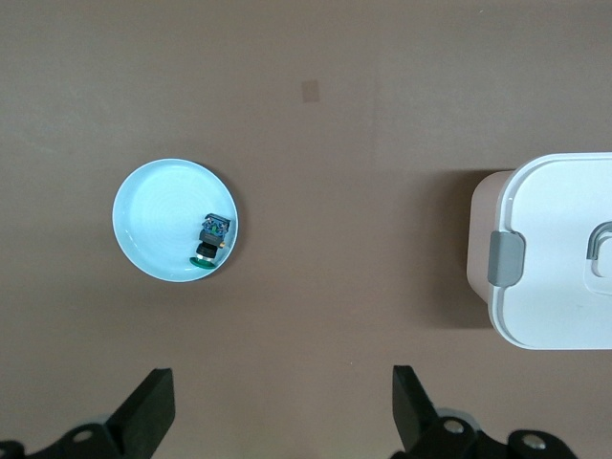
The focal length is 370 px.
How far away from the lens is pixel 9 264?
0.570 m

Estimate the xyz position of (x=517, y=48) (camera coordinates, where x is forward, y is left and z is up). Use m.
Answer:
(0.522, -0.297, 0.264)

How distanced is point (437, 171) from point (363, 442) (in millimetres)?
471

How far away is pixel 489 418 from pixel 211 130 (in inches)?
25.76

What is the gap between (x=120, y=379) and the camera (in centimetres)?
60.9

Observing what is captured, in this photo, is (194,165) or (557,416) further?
(557,416)

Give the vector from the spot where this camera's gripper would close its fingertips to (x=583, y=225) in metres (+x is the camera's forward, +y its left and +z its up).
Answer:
(0.248, -0.319, 0.072)

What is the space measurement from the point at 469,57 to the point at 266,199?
35.6 cm

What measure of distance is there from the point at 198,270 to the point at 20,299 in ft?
0.955

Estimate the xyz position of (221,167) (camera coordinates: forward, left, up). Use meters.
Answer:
(0.548, 0.130, 0.097)

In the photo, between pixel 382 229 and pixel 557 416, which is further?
pixel 557 416

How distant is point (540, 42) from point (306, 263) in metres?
0.464

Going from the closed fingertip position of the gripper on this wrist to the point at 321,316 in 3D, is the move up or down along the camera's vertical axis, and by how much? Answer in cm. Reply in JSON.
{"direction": "down", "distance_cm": 7.0}

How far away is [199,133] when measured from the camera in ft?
1.765

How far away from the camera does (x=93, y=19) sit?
20.02 inches

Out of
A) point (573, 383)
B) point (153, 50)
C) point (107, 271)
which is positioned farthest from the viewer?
point (573, 383)

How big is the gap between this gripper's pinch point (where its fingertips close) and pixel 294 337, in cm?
44.7

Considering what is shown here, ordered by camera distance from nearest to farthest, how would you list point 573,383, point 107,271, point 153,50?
point 153,50 → point 107,271 → point 573,383

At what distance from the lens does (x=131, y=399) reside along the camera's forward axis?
123mm

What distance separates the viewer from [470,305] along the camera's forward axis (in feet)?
1.940

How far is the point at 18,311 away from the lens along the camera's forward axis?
23.01 inches

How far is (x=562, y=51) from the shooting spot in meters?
0.524

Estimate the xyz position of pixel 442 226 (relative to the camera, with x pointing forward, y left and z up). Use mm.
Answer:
(567, -204, 11)

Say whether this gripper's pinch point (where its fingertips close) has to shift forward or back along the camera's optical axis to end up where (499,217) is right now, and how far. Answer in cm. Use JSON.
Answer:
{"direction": "forward", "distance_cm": 25.4}

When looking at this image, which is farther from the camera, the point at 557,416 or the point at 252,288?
the point at 557,416

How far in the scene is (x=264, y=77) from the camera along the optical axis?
0.525 m

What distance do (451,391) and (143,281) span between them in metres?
0.536
